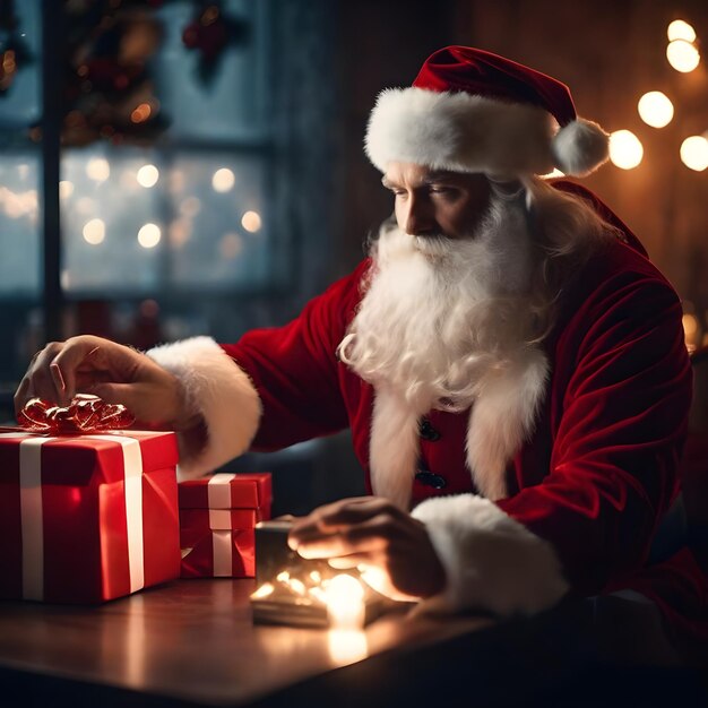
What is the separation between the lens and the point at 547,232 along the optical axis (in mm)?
1633

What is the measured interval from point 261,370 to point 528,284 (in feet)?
1.71

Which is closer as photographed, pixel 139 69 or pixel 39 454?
pixel 39 454

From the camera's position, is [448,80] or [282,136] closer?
[448,80]

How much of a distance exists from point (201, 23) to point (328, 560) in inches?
140

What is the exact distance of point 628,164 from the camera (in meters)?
2.95

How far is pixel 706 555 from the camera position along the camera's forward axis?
5.56 feet

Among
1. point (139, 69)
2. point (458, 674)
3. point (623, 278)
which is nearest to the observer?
point (458, 674)

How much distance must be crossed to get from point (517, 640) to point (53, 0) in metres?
2.59

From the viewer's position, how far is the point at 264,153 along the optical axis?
4645 millimetres

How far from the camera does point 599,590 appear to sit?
53.1 inches

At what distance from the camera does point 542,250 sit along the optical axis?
1625 mm

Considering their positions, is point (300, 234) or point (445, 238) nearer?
point (445, 238)

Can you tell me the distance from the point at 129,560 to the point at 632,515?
621 mm

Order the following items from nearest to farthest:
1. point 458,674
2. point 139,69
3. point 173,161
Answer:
point 458,674 < point 139,69 < point 173,161

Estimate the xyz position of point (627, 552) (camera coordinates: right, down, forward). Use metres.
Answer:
(0.32, 0.23, 1.32)

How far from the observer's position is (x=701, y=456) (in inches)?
73.8

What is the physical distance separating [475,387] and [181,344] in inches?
21.0

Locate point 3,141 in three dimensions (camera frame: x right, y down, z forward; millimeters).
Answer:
(-1093, -662, 3520)

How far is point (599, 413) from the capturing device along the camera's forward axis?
4.57 feet

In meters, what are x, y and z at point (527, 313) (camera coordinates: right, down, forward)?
(0.24, -0.06, 1.59)

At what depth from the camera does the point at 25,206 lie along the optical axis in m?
3.72

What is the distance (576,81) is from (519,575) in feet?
10.4
